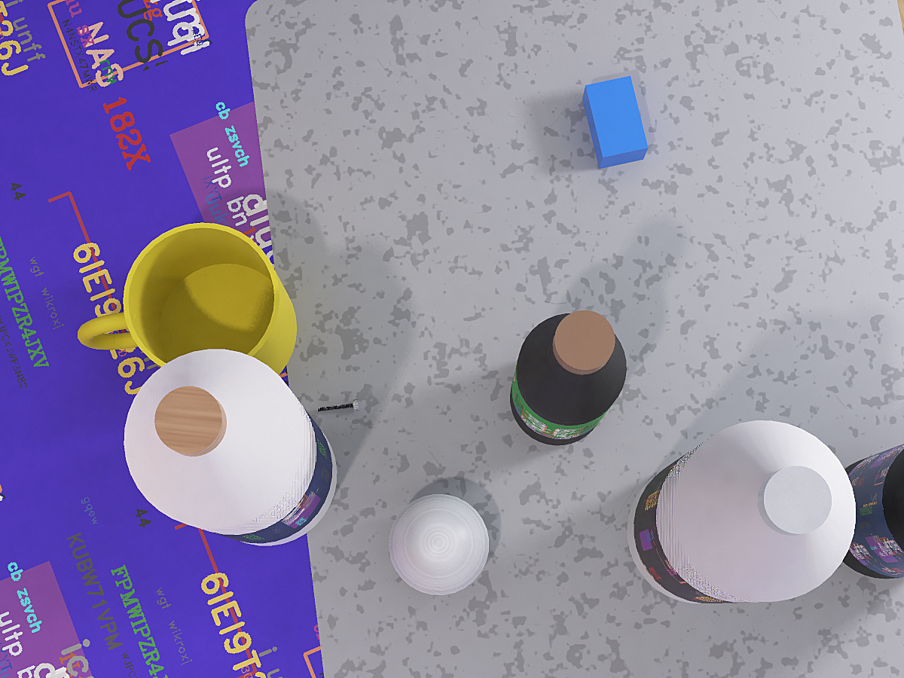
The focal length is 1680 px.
How far away from the viewer does the ball near (438, 544) sit? Measure in centimetres. Leave out the unit.
98.2
How far away from the viewer does the bottle near (229, 449) sit? Measure in centimetres. Leave out the unit.
77.0
How far away from the viewer does the block near (615, 122) sit? Measure in centimetres. Leave out the unit.
105.7
How far away from the viewer does the spot at (444, 77) sit? Measure in centimetres. Leave out the unit.
109.1
How far away from the viewer does the spot at (793, 54) sit? Measure in centimetres. Leave out the unit.
109.3
How far away from the viewer does the spot at (774, 416) sit? Measure in centimetres. Leave out the unit.
105.5
dist the block near (615, 122) to the bottle near (229, 449)? Measure in centimetres. Leave out the unit.
39.9
